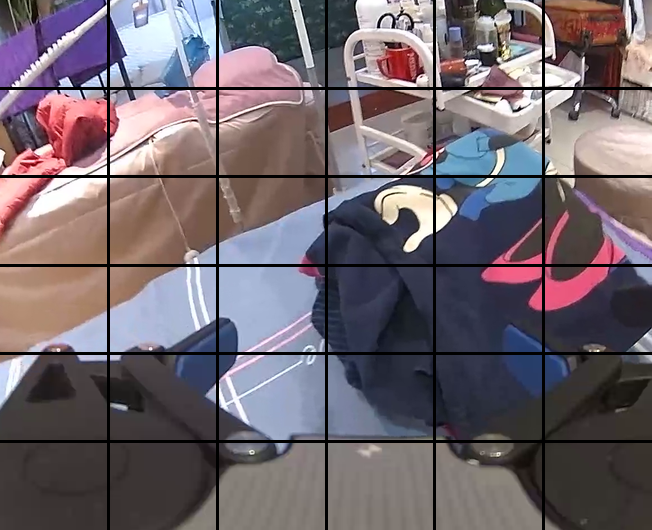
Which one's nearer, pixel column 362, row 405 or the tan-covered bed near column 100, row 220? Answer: Pixel column 362, row 405.
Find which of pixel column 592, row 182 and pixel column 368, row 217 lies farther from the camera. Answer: pixel column 592, row 182
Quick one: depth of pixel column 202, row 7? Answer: Somewhere near 2972 millimetres.
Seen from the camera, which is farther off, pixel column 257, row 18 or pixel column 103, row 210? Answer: The farther one is pixel column 257, row 18.
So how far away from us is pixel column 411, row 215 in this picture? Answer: Its depth is about 342 millimetres.
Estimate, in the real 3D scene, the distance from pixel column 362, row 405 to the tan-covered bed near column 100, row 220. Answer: Close to 983 millimetres.
